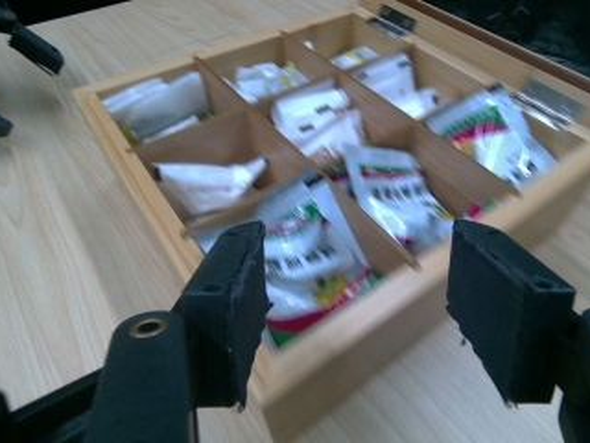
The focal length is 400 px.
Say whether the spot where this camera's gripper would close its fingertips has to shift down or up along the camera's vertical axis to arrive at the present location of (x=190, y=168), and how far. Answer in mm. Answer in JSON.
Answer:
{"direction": "up", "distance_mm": 36}

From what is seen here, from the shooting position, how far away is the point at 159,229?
0.593ft

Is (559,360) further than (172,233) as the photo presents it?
No

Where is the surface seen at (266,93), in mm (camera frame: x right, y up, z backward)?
(-19, 89, -280)

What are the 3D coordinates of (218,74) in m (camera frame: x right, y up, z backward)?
(-0.049, 0.094, -0.262)

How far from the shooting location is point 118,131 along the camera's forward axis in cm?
22.6

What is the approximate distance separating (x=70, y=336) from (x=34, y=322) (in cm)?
2.6

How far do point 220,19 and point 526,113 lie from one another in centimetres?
38.6

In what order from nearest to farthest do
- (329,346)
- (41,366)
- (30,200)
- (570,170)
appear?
(329,346)
(570,170)
(41,366)
(30,200)

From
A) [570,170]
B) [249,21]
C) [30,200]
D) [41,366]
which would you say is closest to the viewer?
[570,170]

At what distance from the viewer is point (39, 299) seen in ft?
0.809

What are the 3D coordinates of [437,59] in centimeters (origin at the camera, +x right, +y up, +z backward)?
(10.0, 11.2, -27.2)

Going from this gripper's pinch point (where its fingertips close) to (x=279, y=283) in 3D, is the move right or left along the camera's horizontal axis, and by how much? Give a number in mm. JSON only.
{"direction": "left", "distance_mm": 23}

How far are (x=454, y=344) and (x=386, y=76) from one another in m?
0.181

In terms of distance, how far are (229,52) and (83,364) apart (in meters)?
0.215

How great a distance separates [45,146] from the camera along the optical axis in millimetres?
341

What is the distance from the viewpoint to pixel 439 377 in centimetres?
20.4

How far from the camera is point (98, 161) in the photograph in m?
0.326

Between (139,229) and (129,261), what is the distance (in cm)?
2.5

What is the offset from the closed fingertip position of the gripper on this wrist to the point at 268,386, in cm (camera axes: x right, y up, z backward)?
(-2.6, -4.8, -2.3)

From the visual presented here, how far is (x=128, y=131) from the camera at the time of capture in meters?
0.264

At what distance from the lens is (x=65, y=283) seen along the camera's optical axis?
253 mm

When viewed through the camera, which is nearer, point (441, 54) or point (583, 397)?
point (583, 397)

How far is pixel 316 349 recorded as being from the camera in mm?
141

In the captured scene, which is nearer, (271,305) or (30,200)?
(271,305)

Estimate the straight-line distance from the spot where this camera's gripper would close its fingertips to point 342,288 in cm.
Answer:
7.5
